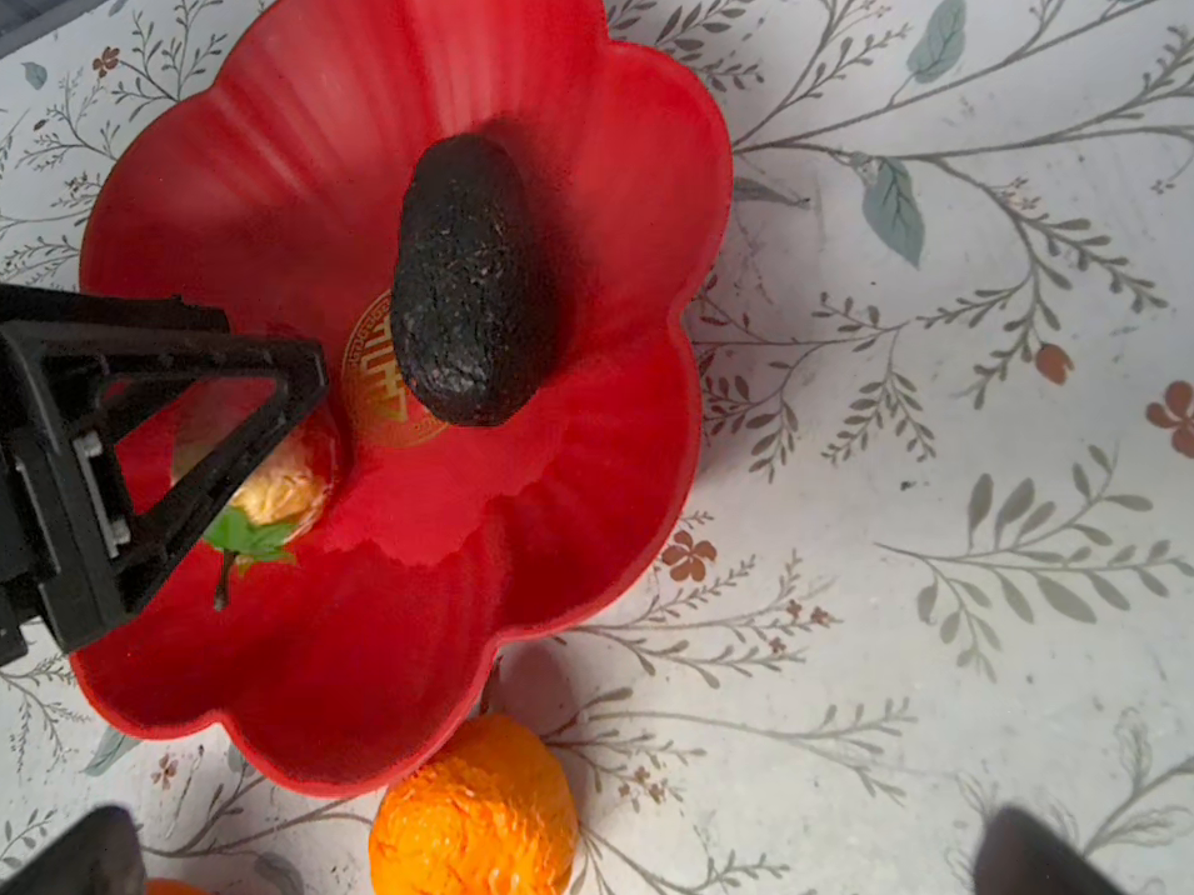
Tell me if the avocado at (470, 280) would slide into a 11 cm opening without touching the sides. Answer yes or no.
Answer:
yes
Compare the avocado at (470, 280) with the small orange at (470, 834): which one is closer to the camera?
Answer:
the small orange
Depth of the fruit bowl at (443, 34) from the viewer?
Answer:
29.4 cm
